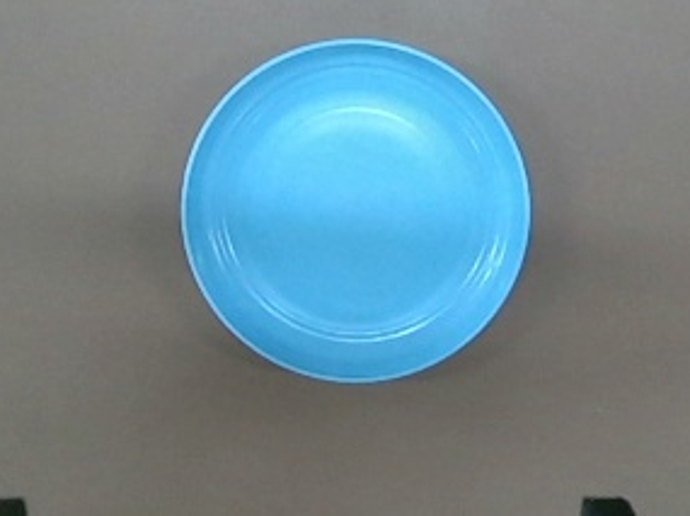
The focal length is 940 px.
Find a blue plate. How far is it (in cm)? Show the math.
Pixel: (354, 195)
Endpoints: (182, 210), (529, 210)
Span in pixels = 529 - 182 = 347 px
True span: about 19.6 cm
Distance from the camera = focal length * true span / span in pixels = 940 * 19.6 / 347 = 53.1 cm
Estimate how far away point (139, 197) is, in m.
0.557
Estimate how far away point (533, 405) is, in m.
0.571
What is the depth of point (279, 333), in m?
0.549
